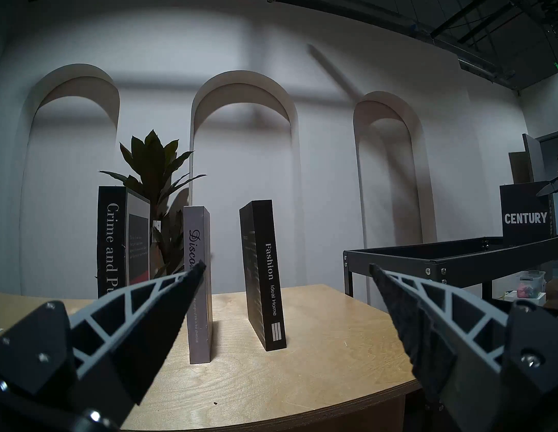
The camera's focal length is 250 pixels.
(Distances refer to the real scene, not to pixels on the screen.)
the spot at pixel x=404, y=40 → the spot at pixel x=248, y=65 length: 1.77 m
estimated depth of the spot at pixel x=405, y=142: 2.36 m
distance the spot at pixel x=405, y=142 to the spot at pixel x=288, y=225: 1.50 m
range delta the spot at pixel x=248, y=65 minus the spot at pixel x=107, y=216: 1.49 m
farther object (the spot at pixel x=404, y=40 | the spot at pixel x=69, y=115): the spot at pixel x=404, y=40
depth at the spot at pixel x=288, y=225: 1.98 m
